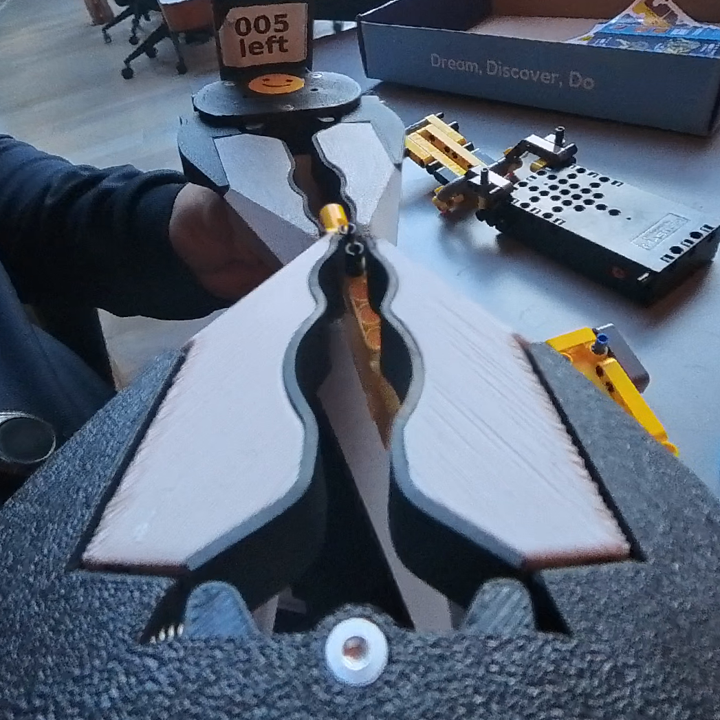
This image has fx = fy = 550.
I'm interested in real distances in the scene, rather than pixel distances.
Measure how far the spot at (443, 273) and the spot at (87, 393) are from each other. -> roughly 20.2 centimetres
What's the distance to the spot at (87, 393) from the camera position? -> roughly 28.1 centimetres
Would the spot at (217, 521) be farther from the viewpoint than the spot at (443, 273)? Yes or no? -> no
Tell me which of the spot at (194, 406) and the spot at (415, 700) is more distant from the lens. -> the spot at (194, 406)
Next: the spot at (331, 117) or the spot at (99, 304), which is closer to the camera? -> the spot at (331, 117)
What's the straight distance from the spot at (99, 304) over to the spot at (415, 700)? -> roughly 35.0 centimetres
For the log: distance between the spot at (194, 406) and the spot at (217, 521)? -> roughly 2.1 centimetres
